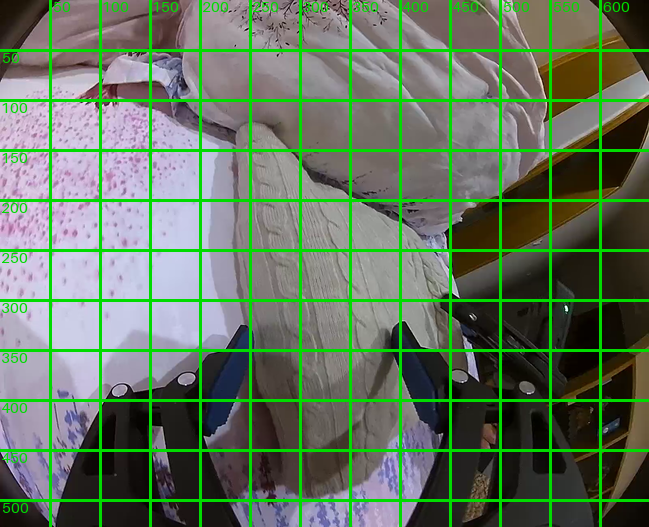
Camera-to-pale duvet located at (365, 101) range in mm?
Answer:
168 mm
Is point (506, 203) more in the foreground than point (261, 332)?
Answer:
no
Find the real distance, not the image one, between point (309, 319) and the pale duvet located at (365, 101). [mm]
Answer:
170 mm
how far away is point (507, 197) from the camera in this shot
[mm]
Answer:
1301 mm
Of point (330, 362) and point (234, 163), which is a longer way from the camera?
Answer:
point (234, 163)
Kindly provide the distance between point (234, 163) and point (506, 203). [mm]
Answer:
1776 mm
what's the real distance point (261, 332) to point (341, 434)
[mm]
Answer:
67 mm
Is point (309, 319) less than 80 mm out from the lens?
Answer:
no
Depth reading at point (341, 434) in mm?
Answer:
101 mm
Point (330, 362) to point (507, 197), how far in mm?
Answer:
1794 mm
